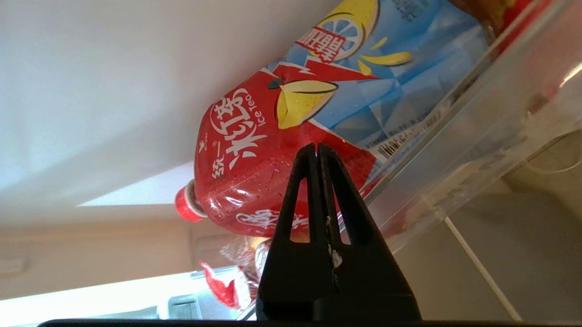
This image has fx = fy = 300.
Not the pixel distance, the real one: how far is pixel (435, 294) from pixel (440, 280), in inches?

Roughly 1.4 in in a straight line.

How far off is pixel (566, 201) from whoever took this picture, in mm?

Close to 1008 mm.

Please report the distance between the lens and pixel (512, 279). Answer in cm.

I'd say 56.2 cm.

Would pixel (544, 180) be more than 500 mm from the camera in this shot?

yep

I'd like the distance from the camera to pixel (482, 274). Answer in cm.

Around 53.3 cm.

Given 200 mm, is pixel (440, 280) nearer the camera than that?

nope

